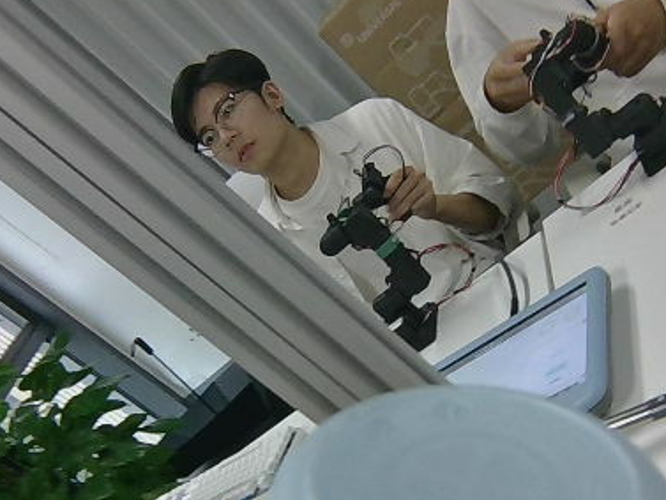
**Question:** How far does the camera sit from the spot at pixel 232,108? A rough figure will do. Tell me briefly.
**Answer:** Roughly 154 cm from the viewpoint.

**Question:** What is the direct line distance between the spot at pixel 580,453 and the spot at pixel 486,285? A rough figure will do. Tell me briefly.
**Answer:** About 105 cm.

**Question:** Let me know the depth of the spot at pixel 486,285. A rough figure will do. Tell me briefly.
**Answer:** About 116 cm from the camera.

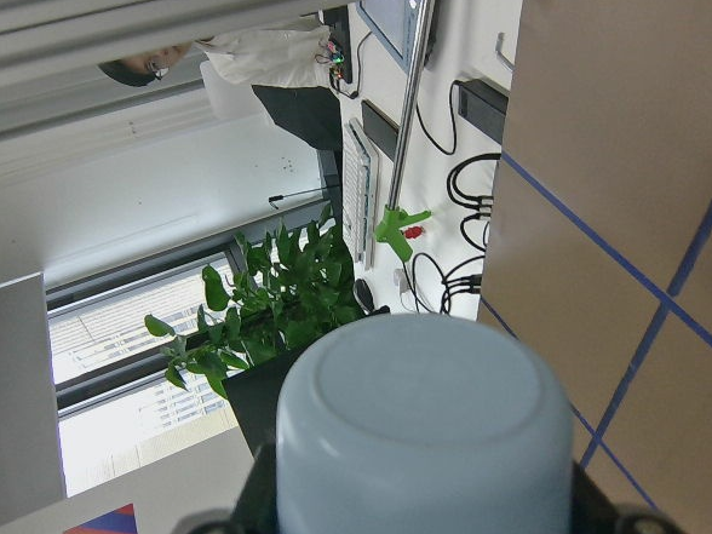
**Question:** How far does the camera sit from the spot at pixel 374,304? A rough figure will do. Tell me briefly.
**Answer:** Roughly 163 cm from the viewpoint.

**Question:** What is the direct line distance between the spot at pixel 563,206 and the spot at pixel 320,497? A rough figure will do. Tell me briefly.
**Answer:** About 51 cm.

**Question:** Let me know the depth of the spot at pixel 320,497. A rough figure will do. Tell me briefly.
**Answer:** About 10 cm from the camera.

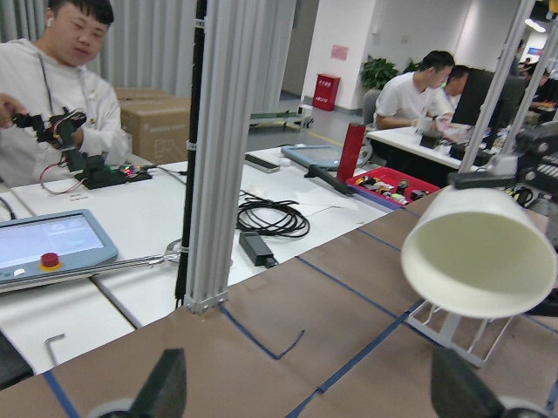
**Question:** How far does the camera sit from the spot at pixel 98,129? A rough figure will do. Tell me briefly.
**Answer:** Roughly 146 cm from the viewpoint.

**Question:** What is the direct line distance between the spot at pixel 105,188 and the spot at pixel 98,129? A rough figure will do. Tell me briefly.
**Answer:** About 44 cm.

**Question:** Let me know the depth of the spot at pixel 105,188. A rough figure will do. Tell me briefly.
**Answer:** About 113 cm from the camera.

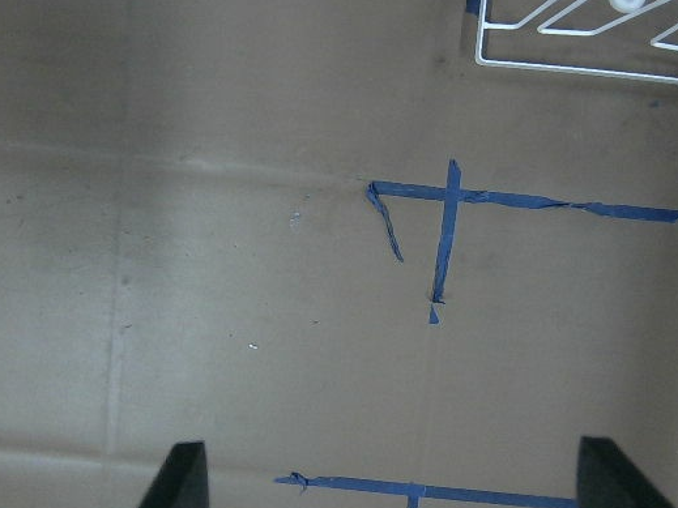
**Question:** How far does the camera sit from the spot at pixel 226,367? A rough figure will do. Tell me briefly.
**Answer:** Roughly 49 cm from the viewpoint.

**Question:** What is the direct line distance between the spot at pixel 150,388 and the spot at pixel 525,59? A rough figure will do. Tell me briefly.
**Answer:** About 39 cm.

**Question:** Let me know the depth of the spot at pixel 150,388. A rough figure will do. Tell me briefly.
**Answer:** About 49 cm from the camera.

